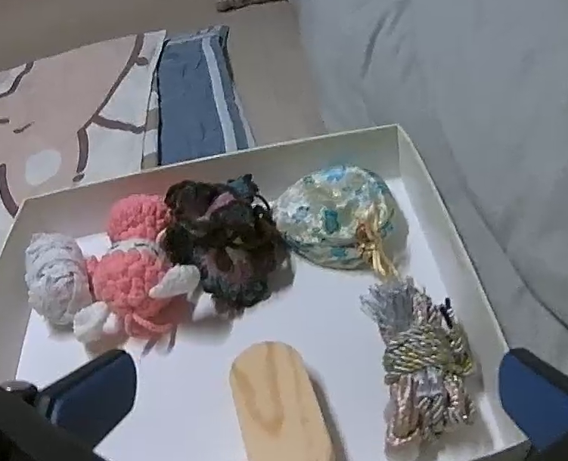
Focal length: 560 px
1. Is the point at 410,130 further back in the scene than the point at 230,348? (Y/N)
Y.
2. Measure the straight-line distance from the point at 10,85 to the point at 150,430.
590 mm.
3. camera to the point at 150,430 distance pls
319 mm.
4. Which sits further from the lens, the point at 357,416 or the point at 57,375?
The point at 57,375.
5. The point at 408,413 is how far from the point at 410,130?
238 mm.
